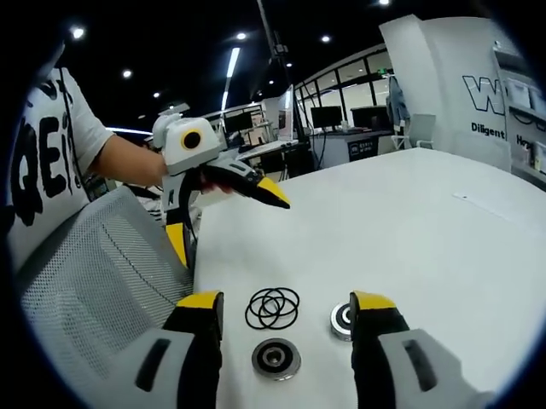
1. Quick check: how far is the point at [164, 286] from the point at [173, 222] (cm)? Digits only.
11.4
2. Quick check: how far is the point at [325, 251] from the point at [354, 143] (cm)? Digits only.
204.8
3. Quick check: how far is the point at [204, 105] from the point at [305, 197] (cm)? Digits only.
492.8
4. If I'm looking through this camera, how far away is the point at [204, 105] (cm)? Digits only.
394.0
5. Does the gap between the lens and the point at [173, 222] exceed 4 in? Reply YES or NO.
YES.
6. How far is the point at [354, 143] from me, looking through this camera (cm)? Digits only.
193.5
